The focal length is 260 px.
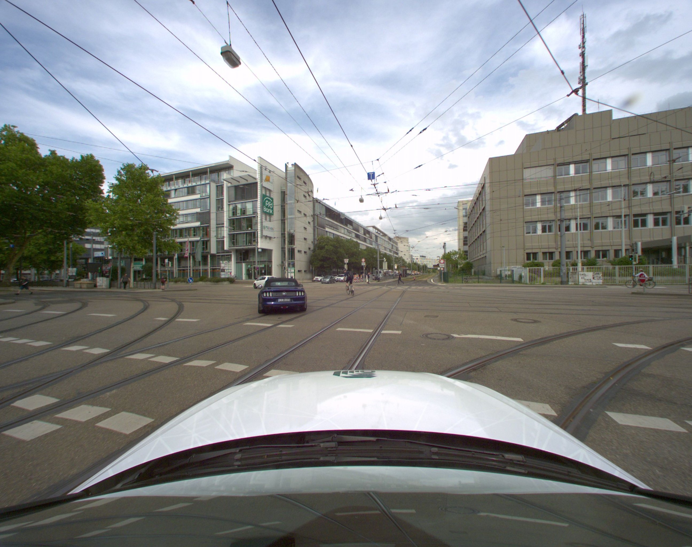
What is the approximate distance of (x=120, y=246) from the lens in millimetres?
31221

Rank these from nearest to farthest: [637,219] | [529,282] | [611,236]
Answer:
[529,282]
[611,236]
[637,219]

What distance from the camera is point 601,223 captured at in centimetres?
4122

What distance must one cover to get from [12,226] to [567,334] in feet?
190

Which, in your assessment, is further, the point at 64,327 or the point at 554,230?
the point at 554,230

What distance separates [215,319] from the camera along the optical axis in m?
8.97

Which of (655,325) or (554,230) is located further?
(554,230)

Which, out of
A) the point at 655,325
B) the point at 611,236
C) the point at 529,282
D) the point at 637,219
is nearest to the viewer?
the point at 655,325

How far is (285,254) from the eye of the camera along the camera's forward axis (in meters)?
55.3

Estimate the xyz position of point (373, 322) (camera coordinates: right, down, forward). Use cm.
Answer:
(71, 156, 806)

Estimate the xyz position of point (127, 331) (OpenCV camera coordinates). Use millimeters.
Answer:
(-6313, 1654, 7327)

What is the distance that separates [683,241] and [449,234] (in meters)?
29.4

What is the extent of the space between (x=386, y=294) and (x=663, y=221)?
178 feet

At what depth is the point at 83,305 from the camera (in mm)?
14652

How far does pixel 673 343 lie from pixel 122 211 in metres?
40.0

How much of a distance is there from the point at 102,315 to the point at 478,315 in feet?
47.6

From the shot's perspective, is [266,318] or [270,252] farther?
[270,252]

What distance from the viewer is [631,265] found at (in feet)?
87.7

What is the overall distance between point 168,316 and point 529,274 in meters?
34.1

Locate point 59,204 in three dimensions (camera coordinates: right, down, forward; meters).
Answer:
(-39.93, -9.08, 35.47)

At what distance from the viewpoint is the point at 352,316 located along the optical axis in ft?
30.5

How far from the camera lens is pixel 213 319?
8.99m

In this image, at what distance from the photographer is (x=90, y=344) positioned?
5988 mm
